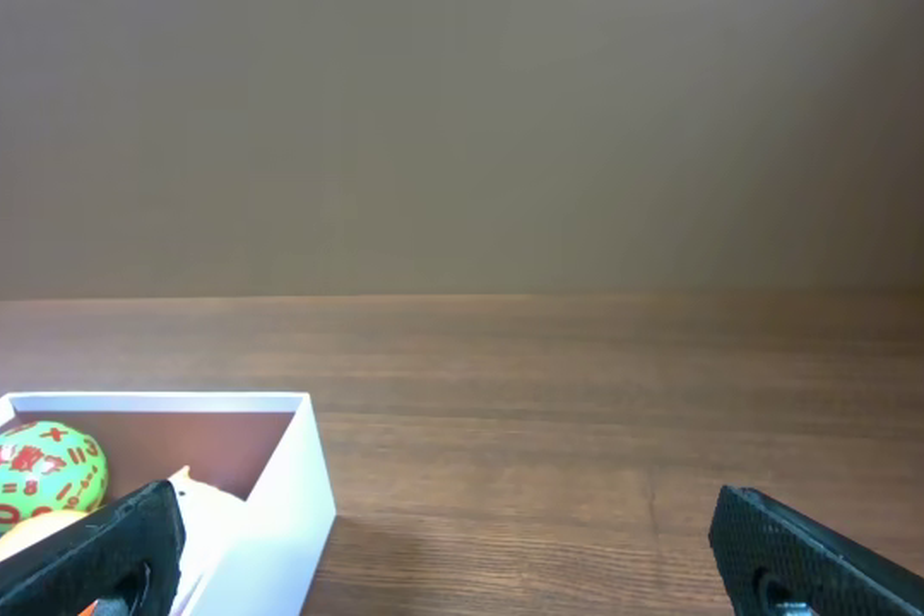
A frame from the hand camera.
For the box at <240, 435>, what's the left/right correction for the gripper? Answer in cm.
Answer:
left by 13.1 cm
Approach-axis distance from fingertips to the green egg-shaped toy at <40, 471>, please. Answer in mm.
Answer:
~150 mm
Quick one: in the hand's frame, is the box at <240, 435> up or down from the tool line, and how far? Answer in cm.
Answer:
down by 13.2 cm
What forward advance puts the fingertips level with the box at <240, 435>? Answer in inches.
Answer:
~7.5 in
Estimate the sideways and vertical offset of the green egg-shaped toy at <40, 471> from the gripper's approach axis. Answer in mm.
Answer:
left by 220 mm, then down by 125 mm
